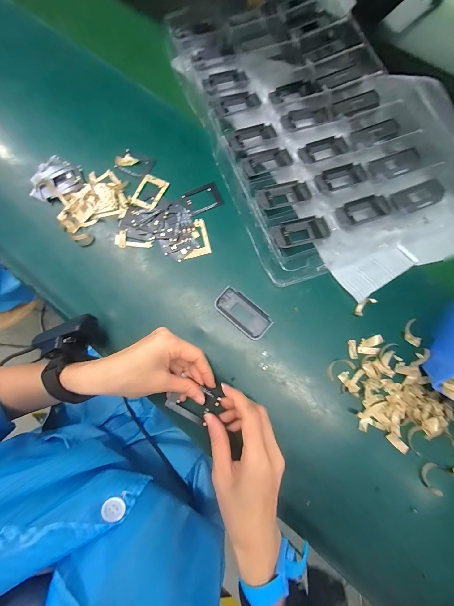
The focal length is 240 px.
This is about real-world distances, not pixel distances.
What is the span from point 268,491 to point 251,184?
1.157 ft

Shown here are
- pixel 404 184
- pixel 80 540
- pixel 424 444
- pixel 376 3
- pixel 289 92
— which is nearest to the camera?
pixel 80 540

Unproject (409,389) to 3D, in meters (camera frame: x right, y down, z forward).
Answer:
(0.223, 0.106, 0.290)

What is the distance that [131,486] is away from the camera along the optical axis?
236 millimetres

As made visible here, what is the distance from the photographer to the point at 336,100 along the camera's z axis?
37.7cm

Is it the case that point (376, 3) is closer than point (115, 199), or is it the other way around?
point (115, 199)

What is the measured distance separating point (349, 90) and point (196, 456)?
0.65 metres

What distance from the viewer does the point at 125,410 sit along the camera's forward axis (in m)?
0.39

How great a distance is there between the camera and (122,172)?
1.202 ft

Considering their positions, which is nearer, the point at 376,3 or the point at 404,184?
the point at 404,184

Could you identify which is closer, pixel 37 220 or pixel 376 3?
pixel 37 220

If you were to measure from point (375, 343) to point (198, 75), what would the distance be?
499 mm

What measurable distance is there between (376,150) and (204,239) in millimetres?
288

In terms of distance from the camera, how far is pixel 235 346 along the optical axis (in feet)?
1.02

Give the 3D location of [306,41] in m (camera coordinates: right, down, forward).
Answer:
(0.133, -0.440, 0.399)

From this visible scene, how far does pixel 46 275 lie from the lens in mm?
338

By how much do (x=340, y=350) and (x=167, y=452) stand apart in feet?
1.01

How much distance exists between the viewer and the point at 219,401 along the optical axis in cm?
27.3

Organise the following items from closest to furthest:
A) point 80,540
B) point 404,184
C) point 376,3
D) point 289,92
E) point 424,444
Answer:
point 80,540
point 424,444
point 404,184
point 289,92
point 376,3

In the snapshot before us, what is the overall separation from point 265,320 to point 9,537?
0.28 meters

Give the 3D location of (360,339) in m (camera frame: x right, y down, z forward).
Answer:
(0.172, 0.046, 0.305)

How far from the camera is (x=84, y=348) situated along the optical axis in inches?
11.18

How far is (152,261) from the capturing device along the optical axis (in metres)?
0.33
